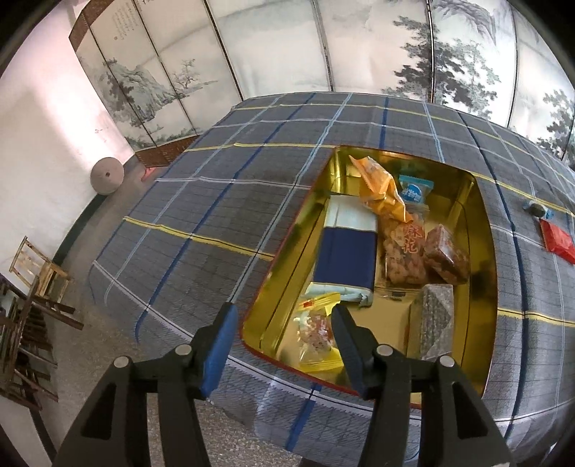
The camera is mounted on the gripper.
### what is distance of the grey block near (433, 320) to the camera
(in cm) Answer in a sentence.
In this image, the depth of the grey block near (433, 320) is roughly 12.3 cm.

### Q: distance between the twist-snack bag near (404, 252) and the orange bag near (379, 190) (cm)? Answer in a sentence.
The vector from the twist-snack bag near (404, 252) to the orange bag near (379, 190) has a length of 5.8 cm.

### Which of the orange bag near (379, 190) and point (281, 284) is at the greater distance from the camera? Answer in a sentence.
Of the orange bag near (379, 190) and point (281, 284), the camera is farther from point (281, 284).

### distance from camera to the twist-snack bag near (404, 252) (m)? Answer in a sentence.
From where the picture was taken, the twist-snack bag near (404, 252) is about 0.173 m away.

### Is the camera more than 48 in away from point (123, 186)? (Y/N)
Y.

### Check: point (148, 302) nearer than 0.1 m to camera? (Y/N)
N.

